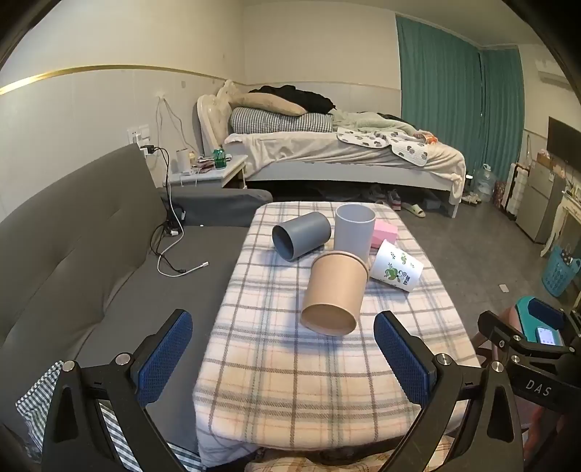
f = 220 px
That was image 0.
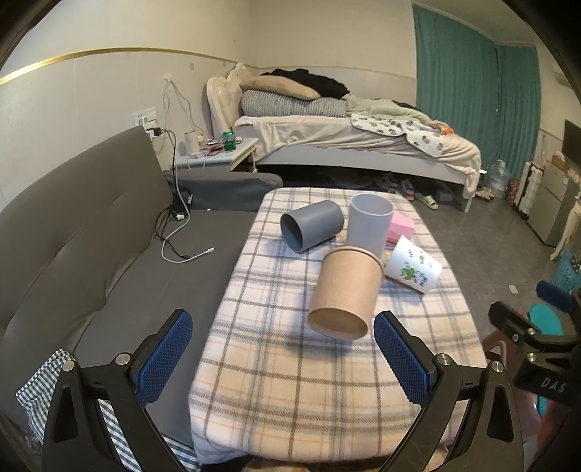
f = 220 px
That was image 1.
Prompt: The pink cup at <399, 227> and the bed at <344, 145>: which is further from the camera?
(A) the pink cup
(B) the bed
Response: B

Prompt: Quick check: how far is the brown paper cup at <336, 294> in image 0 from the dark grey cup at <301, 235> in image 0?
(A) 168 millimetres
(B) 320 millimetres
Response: A

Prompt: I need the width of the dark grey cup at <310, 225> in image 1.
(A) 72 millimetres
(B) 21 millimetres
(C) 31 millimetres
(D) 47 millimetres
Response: A

